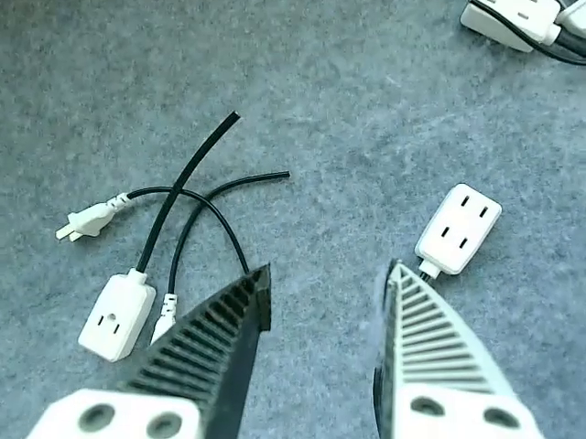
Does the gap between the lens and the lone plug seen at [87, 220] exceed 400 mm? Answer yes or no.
No

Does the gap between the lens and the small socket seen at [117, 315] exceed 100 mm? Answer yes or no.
Yes

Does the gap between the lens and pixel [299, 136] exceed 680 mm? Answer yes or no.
No

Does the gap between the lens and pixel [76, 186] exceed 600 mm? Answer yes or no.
No

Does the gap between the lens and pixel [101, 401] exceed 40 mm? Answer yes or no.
Yes

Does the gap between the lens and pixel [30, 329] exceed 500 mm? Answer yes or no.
No

